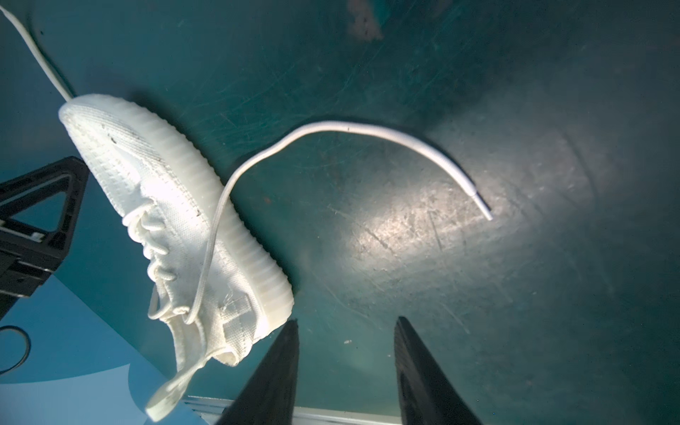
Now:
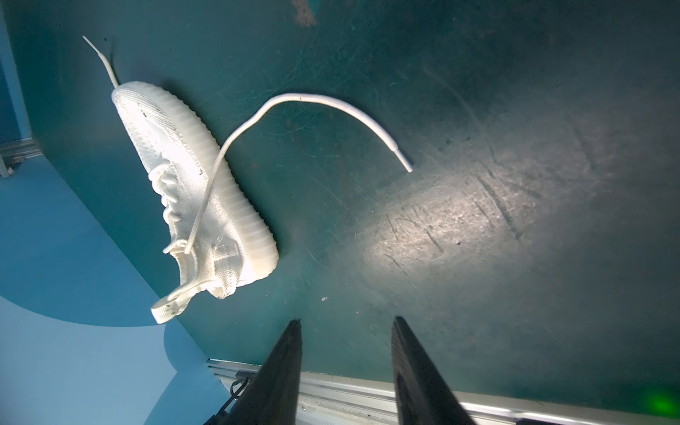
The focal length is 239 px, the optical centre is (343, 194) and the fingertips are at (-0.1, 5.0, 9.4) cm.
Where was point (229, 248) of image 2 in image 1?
[239, 304]
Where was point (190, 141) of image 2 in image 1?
[182, 174]
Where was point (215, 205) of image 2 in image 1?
[218, 253]
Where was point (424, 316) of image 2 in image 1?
[474, 360]
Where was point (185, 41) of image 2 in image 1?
[173, 44]
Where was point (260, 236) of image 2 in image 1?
[275, 284]
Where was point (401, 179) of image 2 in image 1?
[472, 223]
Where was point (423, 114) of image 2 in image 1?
[516, 154]
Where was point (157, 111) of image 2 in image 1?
[133, 136]
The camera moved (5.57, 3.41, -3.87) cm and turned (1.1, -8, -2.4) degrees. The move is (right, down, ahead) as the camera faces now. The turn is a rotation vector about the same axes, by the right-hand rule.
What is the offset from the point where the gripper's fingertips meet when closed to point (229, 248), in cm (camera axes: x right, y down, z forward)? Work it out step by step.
Same point in image 1: (239, 304)
Lens distortion: small
Without the rotation = (239, 304) rotated by (-1.1, 8, 2.4) degrees = (272, 300)
Disparity in y = 300 − 248 = 52 px
Pixels from centre = 300 − 194 = 106 px
Depth = (focal length × move down − pixels from centre × move ahead) / disparity = (239 × 3.41 − 106 × (-3.87)) / 52 = (814.99 − (-410.22)) / 52 = 1225.21 / 52 = 23.6 cm
Right of the camera ≈ -11.3 cm
Down from the camera ≈ 5.0 cm
From the fingertips = (right, down, depth) − fingertips = (-11.3, 5.0, 23.6) − (-0.1, 5.0, 9.4) = (-11.2, 0.0, 14.2) cm
Would the fingertips close on that exact spot? no
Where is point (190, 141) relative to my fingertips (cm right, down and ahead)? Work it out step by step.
Same point in image 1: (182, 174)
Lens distortion: small
Without the rotation = (182, 174) rotated by (-1.1, 8, 2.4) degrees = (228, 174)
Disparity in x = 228 − 190 = 38 px
Pixels from centre = 228 − 343 = -115 px
Depth = (focal length × move right − pixels from centre × move ahead) / disparity = (239 × 5.57 − (-115) × (-3.87)) / 38 = (1331.23 − 445.05) / 38 = 886.18 / 38 = 23.3 cm
Right of the camera ≈ -14.9 cm
Down from the camera ≈ -4.9 cm
From the fingertips = (right, down, depth) − fingertips = (-14.9, -4.9, 23.3) − (-0.1, 5.0, 9.4) = (-14.8, -9.9, 13.9) cm
Would the fingertips close on that exact spot? no
